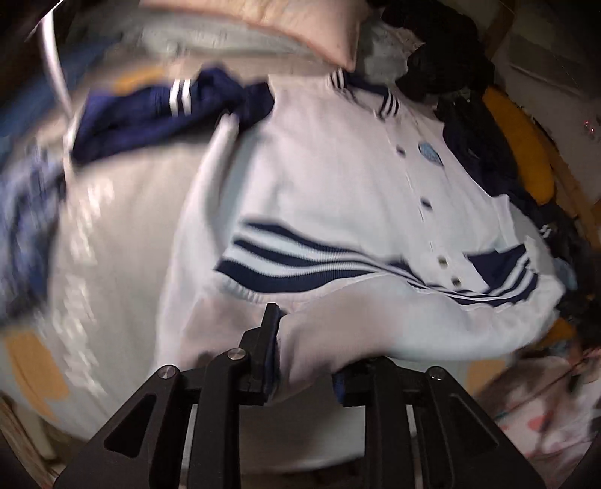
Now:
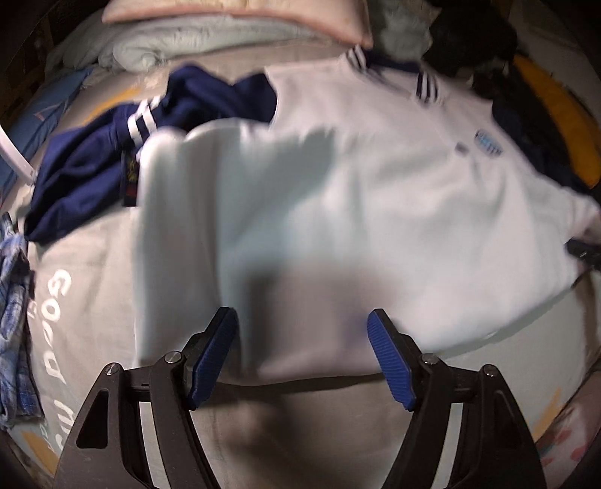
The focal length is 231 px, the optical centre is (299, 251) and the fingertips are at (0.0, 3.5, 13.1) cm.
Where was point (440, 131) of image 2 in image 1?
[389, 138]
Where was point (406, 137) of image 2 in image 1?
[363, 140]
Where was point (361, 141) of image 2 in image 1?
[330, 139]
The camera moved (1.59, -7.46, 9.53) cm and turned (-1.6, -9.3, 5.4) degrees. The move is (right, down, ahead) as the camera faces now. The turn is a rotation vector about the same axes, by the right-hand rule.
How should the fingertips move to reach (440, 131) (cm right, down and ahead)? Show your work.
Match in image 1: (389, 138)
Lens distortion: too large to triangulate
Estimated depth ≈ 21.7 cm
Right of the camera ≈ 17.4 cm
Down from the camera ≈ -14.7 cm
From the fingertips = (right, down, depth) − fingertips = (17.4, -14.7, 21.7) − (0.0, 3.5, 13.1) = (17.4, -18.2, 8.6) cm
Would the fingertips close on that exact spot? no
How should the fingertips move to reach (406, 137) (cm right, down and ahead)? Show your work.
Match in image 1: (363, 140)
Lens distortion: too large to triangulate
Estimated depth ≈ 20.3 cm
Right of the camera ≈ 11.4 cm
Down from the camera ≈ -12.0 cm
From the fingertips = (right, down, depth) − fingertips = (11.4, -12.0, 20.3) − (0.0, 3.5, 13.1) = (11.4, -15.5, 7.2) cm
Would the fingertips close on that exact spot? no
